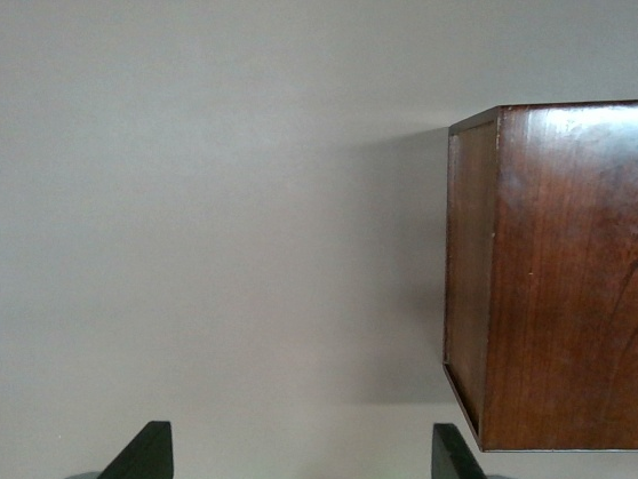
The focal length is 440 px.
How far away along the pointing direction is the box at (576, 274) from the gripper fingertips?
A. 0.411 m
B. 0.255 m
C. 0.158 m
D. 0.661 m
B
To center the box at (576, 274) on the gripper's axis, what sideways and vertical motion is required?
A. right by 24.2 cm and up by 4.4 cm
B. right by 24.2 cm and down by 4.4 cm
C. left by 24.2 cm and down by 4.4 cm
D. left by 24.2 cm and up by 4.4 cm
A
